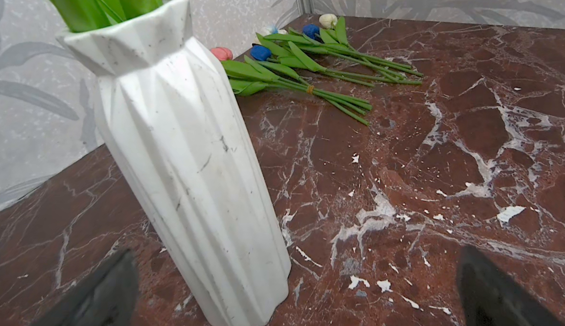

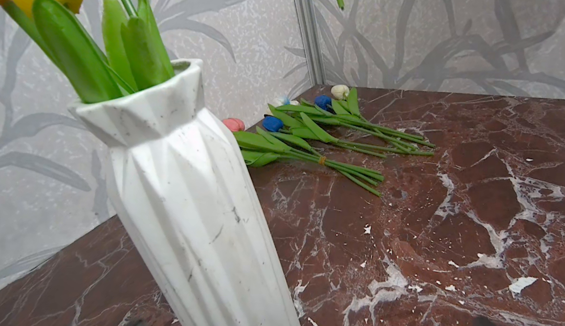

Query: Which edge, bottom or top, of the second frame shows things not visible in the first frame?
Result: Top
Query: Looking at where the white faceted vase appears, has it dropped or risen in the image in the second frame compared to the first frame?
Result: Dropped
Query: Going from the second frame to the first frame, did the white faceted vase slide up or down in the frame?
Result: Up
